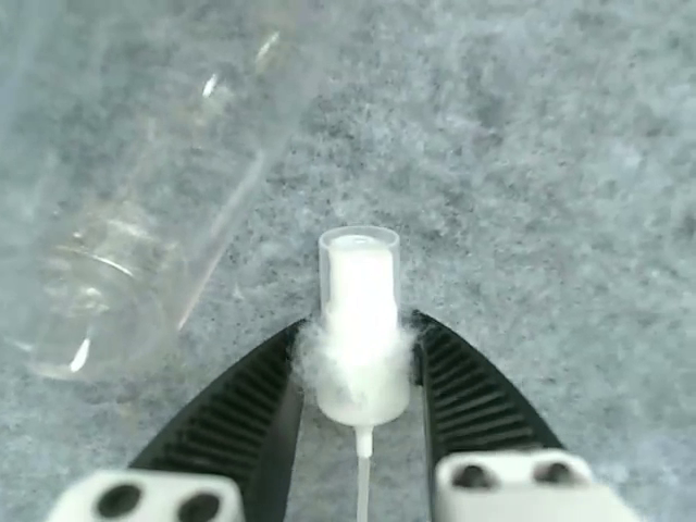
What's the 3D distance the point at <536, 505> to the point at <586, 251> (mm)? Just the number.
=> 69
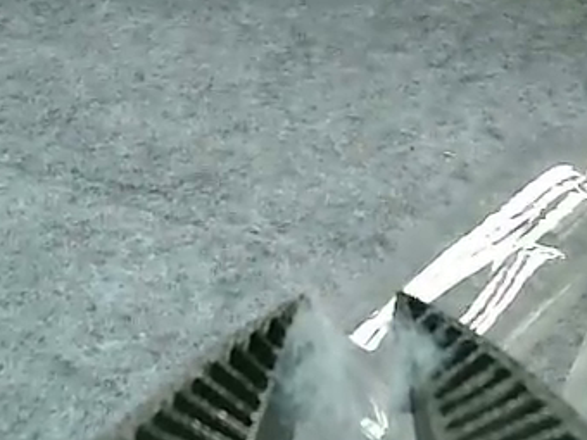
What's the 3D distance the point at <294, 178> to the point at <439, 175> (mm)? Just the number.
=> 47
